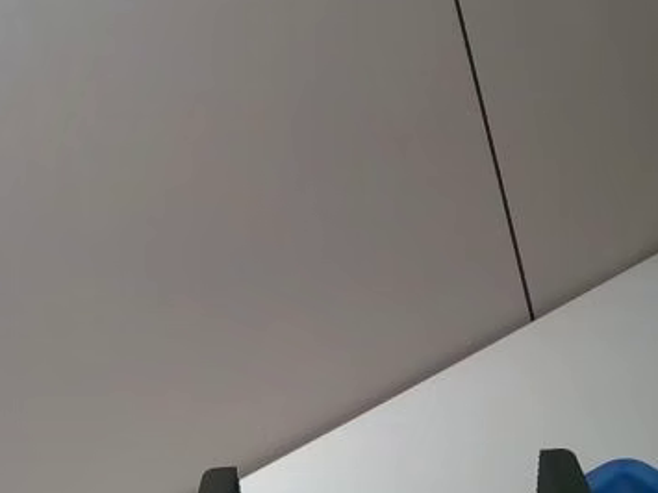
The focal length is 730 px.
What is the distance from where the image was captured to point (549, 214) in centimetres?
63.9

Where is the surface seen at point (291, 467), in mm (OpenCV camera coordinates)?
(-27, 161, 535)

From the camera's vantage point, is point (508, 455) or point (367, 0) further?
point (367, 0)

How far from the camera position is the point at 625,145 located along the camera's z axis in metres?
0.662

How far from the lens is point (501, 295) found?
630 mm

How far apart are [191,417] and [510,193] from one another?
1.038 ft

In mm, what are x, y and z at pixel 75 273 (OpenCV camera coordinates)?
(-164, 17, 476)

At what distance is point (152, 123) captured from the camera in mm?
485

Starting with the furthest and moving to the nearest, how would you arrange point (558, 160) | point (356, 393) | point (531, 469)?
point (558, 160) → point (356, 393) → point (531, 469)

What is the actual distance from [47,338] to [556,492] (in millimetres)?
391

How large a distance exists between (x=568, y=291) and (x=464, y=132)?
0.616 ft

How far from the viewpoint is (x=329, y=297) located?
1.834ft

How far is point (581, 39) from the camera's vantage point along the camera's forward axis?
0.622m

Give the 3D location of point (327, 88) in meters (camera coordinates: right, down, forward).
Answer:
(-0.001, -0.116, 0.534)

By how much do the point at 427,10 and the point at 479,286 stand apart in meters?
0.230

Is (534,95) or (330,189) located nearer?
(330,189)

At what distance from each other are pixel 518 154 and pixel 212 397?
1.046 feet

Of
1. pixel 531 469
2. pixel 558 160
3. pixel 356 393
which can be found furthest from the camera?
pixel 558 160

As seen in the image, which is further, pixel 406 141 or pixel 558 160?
pixel 558 160

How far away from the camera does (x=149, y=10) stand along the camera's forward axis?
0.474 metres

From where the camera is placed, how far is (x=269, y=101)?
1.694ft

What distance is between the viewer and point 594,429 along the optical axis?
0.483 metres

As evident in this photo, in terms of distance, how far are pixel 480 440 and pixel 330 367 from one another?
5.05 inches
